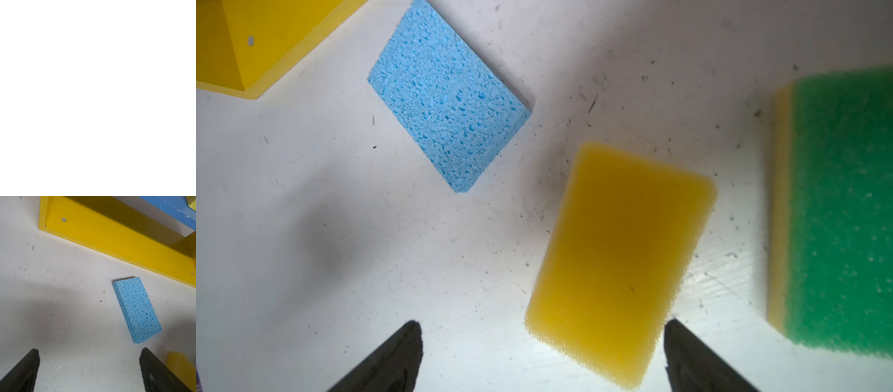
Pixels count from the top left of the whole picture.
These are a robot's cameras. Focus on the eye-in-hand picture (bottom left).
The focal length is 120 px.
Question: How big is the sideways gap from the hand to the blue sponge at pixel (136, 309), and which way, in cm? Round it. Just the number. Positive means right.
Answer: +10

Question: Distance the end effector must still advance to come level with the blue sponge at pixel (136, 309), in cm? Round it. Just the number.
Answer: 14

